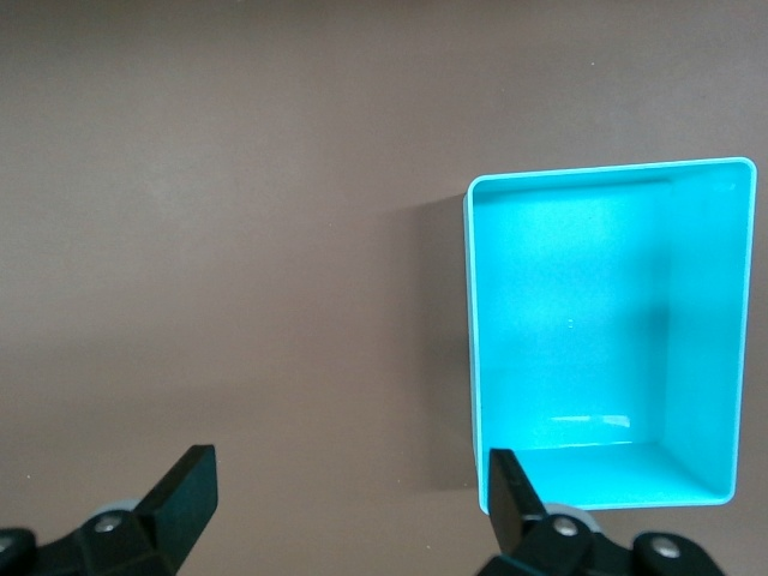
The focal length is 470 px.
After a 50 centimetres push forward along its pointing axis, is the end effector still shy of the turquoise bin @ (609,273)? Answer yes or no.
=> no
Operator check: the turquoise bin left or right of TCP? Tell me briefly.
=> right
Up or down from the gripper's aim in the wrist cam: how far to the turquoise bin? Use centimetres. Tell me briefly.
=> Approximately 3.9 centimetres up.
